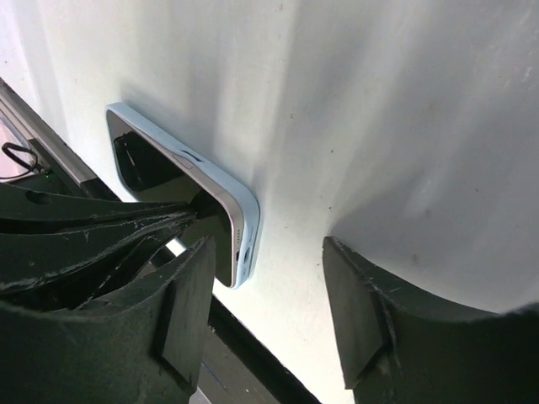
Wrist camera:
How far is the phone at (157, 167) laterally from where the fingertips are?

Maybe 7.2 centimetres left.

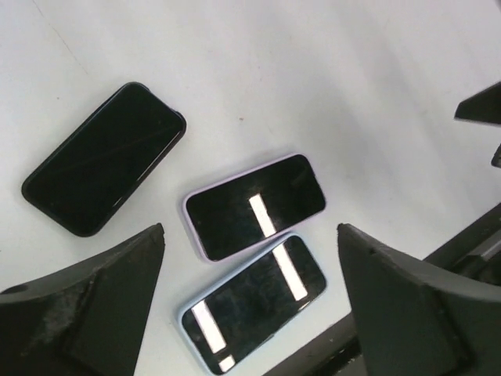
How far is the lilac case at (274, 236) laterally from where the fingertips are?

Maybe 2.6 centimetres right.

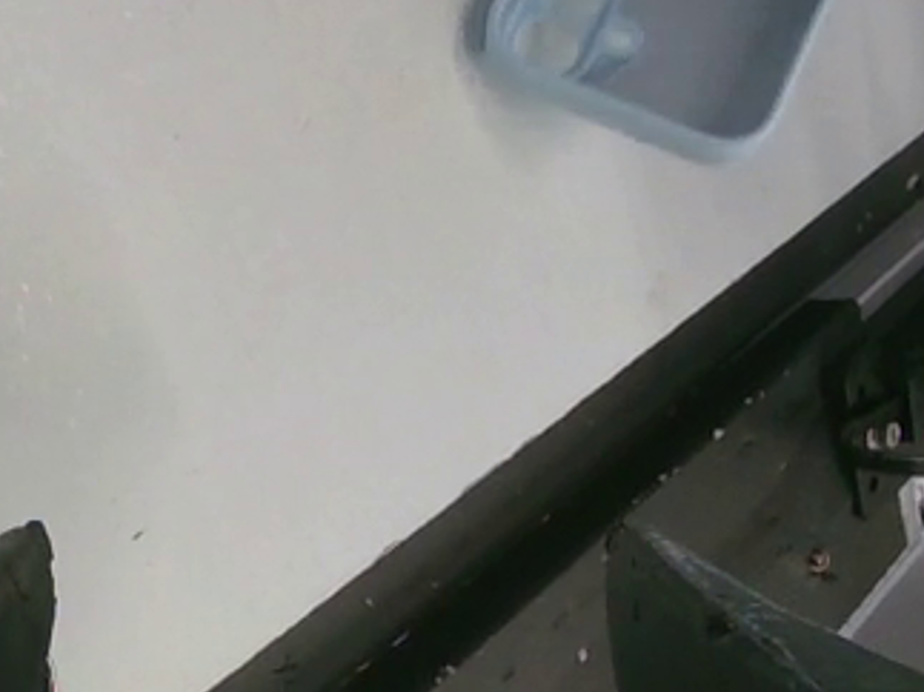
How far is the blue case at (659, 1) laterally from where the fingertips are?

Maybe 8.9 centimetres right.

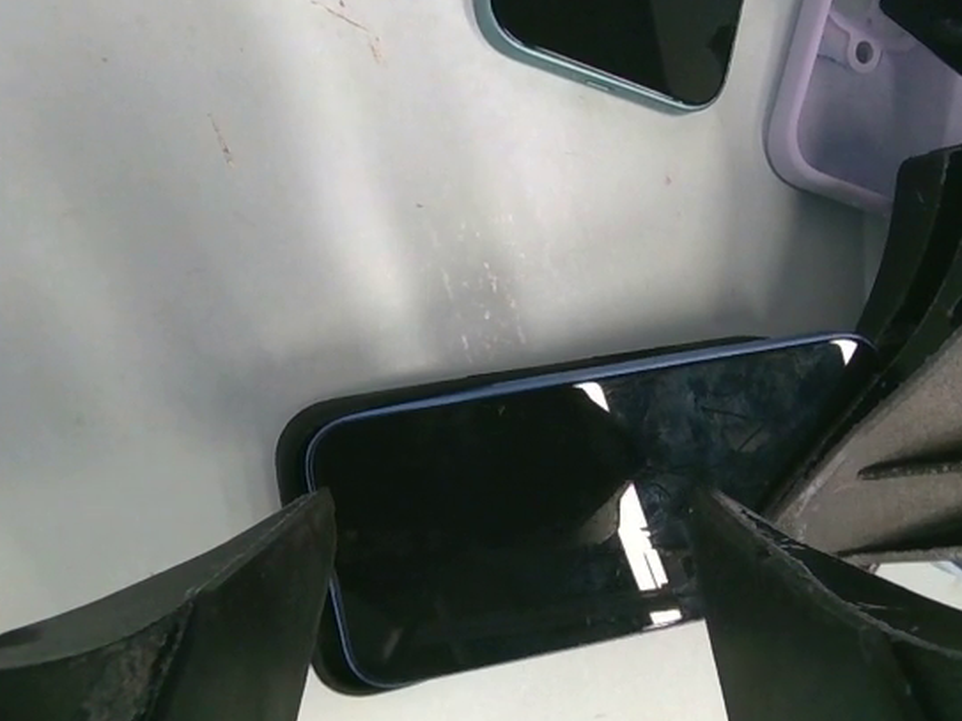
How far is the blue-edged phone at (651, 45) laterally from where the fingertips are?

Maybe 3.6 centimetres right.

